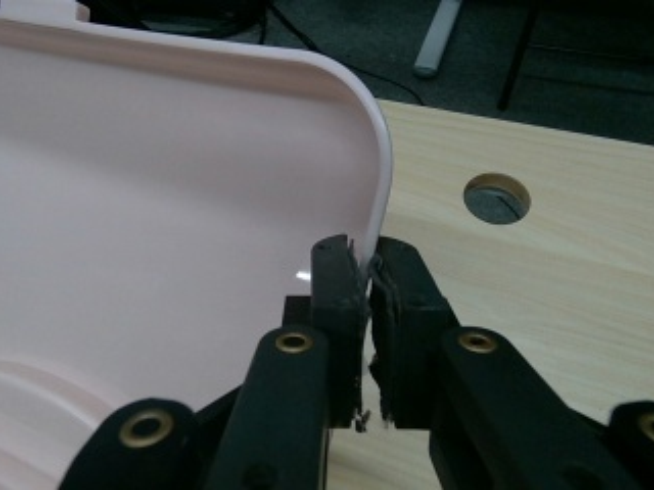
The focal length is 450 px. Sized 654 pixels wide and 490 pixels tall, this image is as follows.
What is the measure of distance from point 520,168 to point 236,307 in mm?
279

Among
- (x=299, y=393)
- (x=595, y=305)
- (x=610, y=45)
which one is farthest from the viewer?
(x=610, y=45)

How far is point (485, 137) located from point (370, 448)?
0.264m

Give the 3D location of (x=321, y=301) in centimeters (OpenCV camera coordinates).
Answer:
(-0.1, 1.0, 8.0)

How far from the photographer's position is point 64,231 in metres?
0.204

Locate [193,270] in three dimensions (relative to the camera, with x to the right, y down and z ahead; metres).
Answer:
(-0.055, 0.011, 0.182)

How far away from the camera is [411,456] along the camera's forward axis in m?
0.257

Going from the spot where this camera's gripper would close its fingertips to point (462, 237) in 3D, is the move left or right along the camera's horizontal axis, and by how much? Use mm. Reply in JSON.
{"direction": "right", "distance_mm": 93}

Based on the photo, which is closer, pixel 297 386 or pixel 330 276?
pixel 297 386

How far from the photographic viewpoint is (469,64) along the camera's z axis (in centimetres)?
135.6

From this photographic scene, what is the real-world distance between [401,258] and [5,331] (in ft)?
0.709

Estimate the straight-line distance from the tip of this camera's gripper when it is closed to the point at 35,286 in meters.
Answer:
0.179

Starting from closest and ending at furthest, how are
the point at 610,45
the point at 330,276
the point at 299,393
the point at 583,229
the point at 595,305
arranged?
the point at 299,393, the point at 330,276, the point at 595,305, the point at 583,229, the point at 610,45

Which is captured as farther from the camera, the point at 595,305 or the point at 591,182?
the point at 591,182

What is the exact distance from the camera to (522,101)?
4.142 feet

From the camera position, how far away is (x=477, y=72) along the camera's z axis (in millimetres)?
1335

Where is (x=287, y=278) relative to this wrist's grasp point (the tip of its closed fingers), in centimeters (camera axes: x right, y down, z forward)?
(-2.2, 0.6, 5.2)

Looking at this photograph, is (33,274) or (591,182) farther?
(591,182)

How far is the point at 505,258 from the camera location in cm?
31.8

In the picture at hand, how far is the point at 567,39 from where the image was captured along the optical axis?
1378 mm

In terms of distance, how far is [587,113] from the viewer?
4.016 ft

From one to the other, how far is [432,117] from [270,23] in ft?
4.512

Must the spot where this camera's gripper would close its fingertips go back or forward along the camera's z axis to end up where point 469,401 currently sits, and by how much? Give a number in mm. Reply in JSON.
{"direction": "back", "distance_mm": 52}

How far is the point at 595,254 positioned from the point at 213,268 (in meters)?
0.271

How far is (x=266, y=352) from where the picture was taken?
0.225 feet

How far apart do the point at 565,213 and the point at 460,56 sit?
120.9 centimetres

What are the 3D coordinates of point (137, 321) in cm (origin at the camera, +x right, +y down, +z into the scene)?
(-8.3, 3.4, 19.3)
